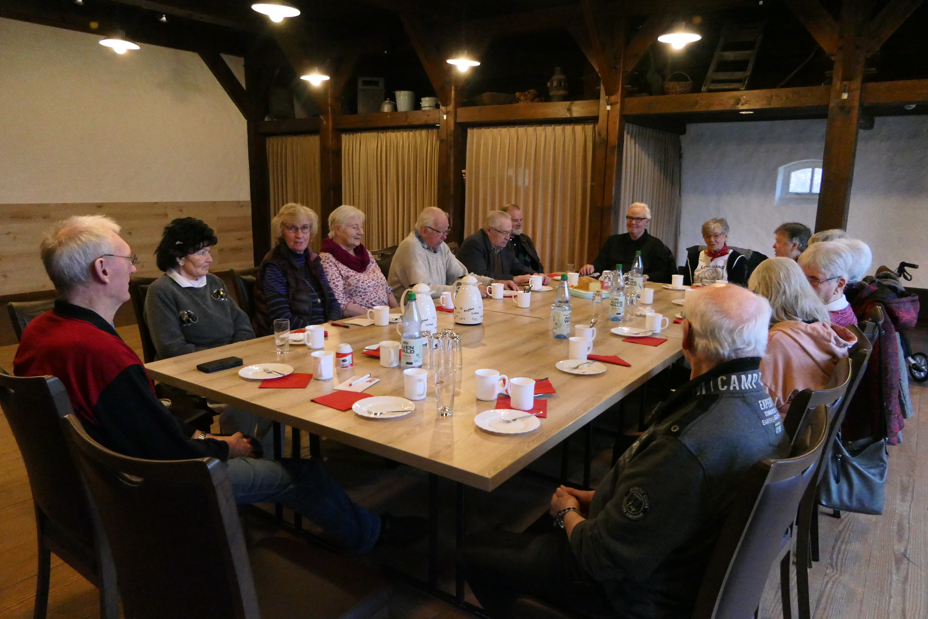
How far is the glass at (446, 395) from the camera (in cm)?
194.0
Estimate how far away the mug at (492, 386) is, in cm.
205.7
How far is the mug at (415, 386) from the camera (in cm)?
202.1
